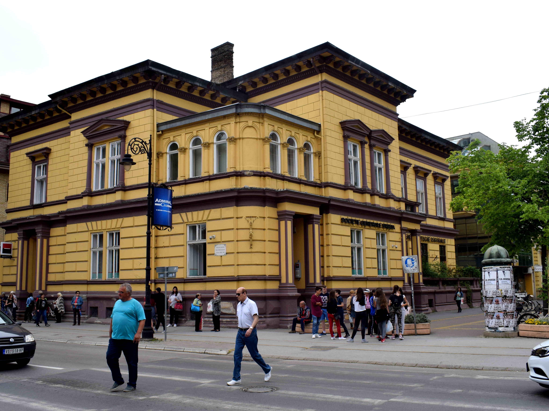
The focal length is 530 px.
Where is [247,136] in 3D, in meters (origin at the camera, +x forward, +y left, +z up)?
(22.96, 1.15, 3.01)

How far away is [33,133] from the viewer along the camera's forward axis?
32.0 m

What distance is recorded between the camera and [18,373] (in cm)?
1131

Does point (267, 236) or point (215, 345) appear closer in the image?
point (215, 345)

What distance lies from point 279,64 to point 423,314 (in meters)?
13.9

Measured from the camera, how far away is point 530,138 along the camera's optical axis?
74.5 ft

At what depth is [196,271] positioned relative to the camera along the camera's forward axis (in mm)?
23684

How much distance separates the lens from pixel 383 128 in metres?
29.4

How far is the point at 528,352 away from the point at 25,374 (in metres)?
12.0

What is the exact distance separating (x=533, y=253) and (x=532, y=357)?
160ft

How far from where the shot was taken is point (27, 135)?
32.4 m

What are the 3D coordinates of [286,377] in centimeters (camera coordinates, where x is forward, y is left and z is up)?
(1099, -24, -355)

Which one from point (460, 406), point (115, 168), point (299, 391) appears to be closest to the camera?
point (460, 406)

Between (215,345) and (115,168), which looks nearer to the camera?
(215,345)

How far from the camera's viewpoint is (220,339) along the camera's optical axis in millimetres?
18551

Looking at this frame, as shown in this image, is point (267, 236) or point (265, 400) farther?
point (267, 236)

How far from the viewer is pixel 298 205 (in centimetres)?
2319

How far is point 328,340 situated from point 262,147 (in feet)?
29.0

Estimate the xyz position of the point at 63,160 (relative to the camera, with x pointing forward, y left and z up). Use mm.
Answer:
(29810, 11962, 2533)

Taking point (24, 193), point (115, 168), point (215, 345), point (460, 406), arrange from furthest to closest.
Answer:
point (24, 193) → point (115, 168) → point (215, 345) → point (460, 406)

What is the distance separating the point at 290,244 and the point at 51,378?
13.1m

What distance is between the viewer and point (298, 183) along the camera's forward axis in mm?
24114

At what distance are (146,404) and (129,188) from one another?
18493mm
